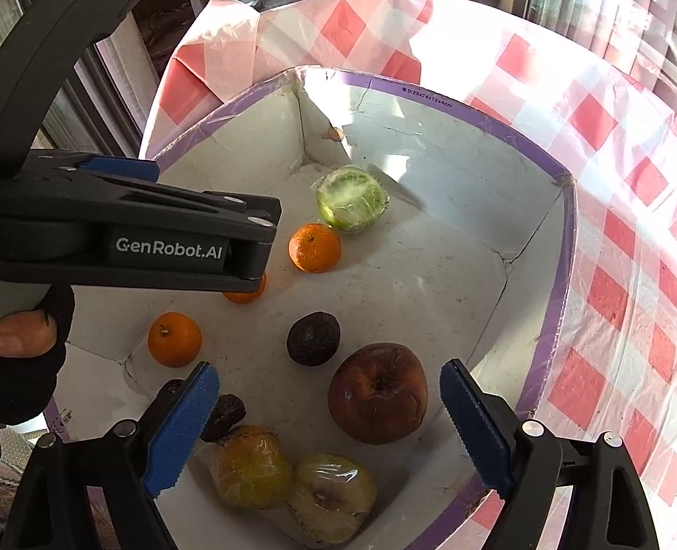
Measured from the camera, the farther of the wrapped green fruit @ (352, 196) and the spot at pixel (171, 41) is the spot at pixel (171, 41).
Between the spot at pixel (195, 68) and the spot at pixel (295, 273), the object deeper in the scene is the spot at pixel (295, 273).
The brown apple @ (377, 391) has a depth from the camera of 16.6 cm.
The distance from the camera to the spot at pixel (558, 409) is 19.2 cm.
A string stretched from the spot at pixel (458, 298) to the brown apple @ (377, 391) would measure 11.8 cm.
